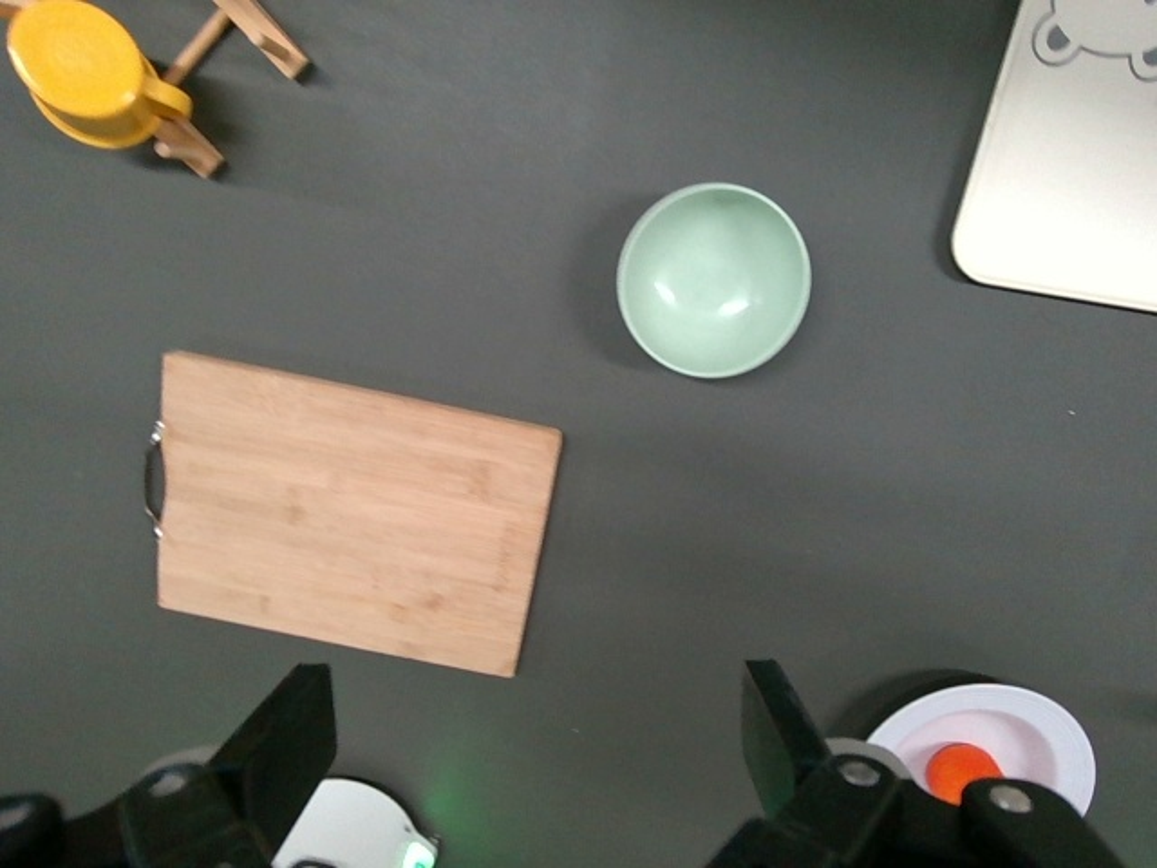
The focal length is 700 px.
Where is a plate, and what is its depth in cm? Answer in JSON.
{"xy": [1031, 733], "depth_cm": 62.9}
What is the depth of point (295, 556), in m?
0.616
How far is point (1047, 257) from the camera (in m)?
0.528
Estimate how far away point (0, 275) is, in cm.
56.8
